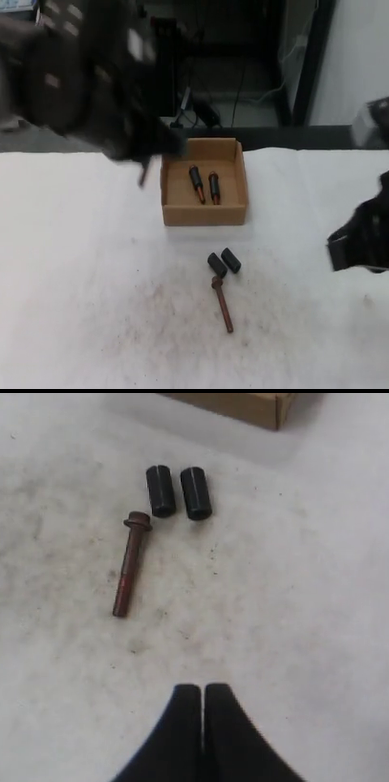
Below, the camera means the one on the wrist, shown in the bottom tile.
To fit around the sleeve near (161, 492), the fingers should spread 0.017 m.
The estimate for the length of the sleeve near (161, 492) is 0.036 m.
